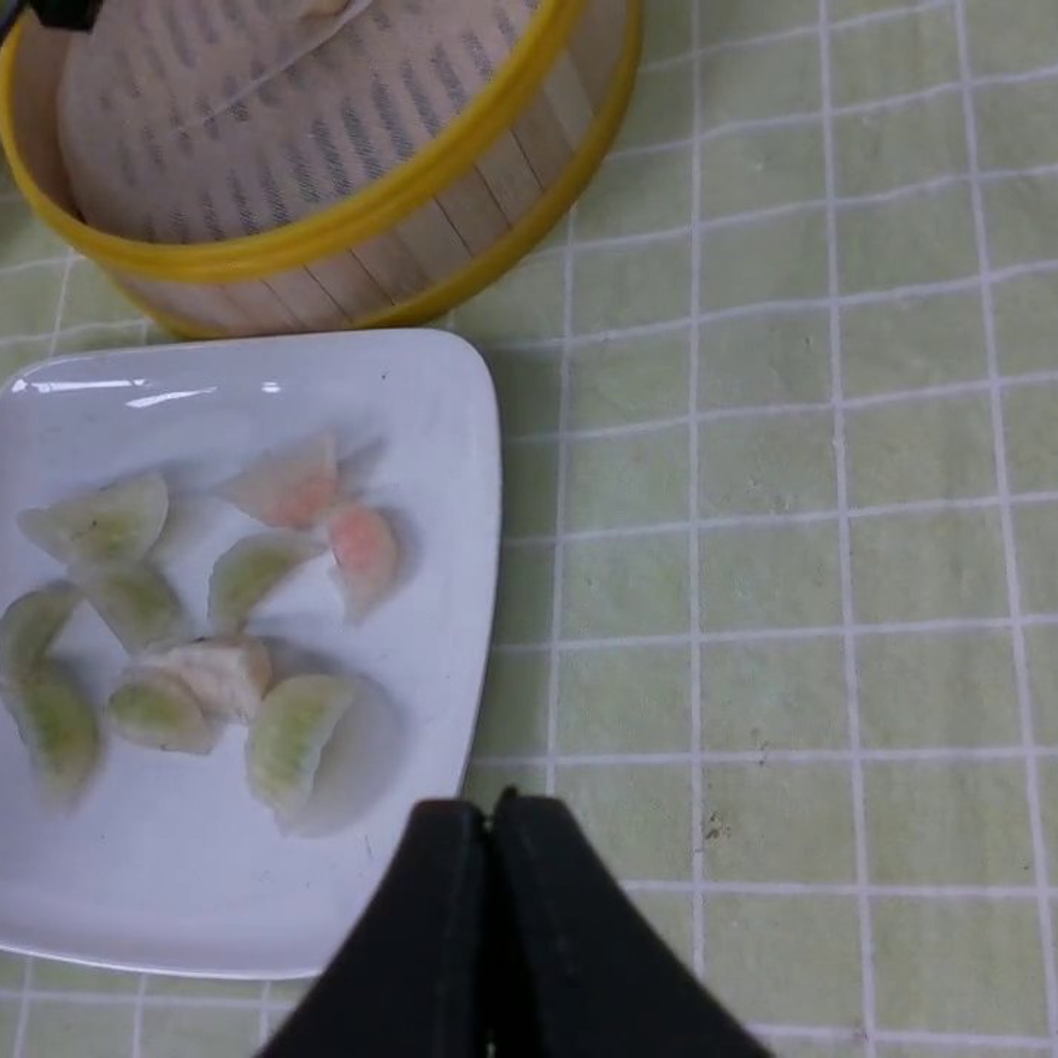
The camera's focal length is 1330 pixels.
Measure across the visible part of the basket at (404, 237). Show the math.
Real size: about 23.2 cm
Edges: (11, 168), (595, 168)
Size in pixels = 595 - 11 = 584 px
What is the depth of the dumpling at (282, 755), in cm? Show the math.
Real size: about 4.7 cm
Edges: (261, 801), (320, 674)
Size in pixels = sqrt((320 - 261)^2 + (801 - 674)^2) = 140 px
Depth = focal length * real size / size in pixels = 1330 * 4.7 / 140 = 44.6 cm
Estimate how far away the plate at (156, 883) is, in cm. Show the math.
Real size: about 23.7 cm
Edges: (129, 968), (269, 338)
Size in pixels = sqrt((269 - 129)^2 + (968 - 338)^2) = 645 px
Depth = focal length * real size / size in pixels = 1330 * 23.7 / 645 = 48.9 cm
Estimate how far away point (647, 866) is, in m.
0.412
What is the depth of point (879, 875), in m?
0.386
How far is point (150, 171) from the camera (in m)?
0.569
